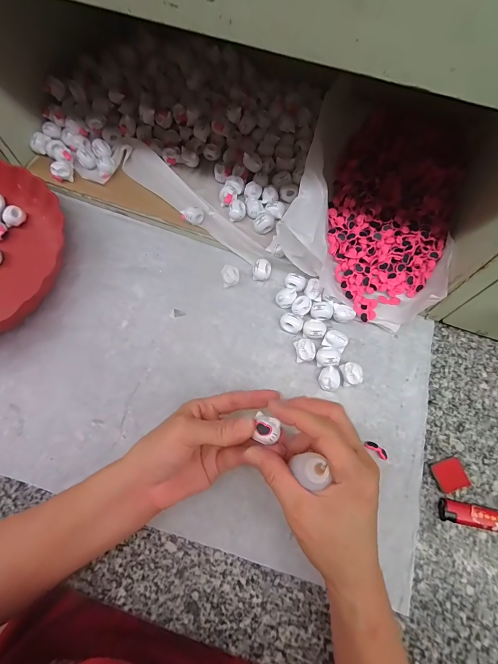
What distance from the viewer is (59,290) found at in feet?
1.261

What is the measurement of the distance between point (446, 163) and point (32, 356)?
548 millimetres

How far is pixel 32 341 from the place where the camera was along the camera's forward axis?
0.367 meters

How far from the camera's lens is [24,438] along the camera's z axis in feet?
1.088

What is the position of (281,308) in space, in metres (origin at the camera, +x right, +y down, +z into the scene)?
(0.039, -0.028, 0.387)

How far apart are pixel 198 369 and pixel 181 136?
32.5 cm

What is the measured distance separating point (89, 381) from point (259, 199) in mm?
297

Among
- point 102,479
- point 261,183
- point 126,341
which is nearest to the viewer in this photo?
point 102,479

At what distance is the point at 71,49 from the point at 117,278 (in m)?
0.324

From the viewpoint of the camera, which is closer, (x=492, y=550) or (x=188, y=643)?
(x=492, y=550)

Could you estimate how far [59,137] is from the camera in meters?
0.443

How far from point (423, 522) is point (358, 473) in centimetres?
16.9

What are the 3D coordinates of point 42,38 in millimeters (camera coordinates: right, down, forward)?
(-259, -367, 405)

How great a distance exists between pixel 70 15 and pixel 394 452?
0.656m

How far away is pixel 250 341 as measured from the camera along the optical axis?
0.374 metres

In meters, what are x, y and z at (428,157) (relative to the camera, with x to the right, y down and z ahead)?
(0.231, -0.225, 0.417)

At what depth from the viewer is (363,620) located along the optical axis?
0.682ft

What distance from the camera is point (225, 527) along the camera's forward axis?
306 millimetres

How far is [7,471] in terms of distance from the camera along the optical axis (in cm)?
31.7

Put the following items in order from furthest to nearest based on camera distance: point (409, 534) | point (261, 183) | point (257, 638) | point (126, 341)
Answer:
point (261, 183)
point (126, 341)
point (409, 534)
point (257, 638)

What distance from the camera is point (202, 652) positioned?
327 millimetres

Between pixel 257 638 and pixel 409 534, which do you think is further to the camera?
pixel 409 534

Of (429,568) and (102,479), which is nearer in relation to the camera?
(102,479)
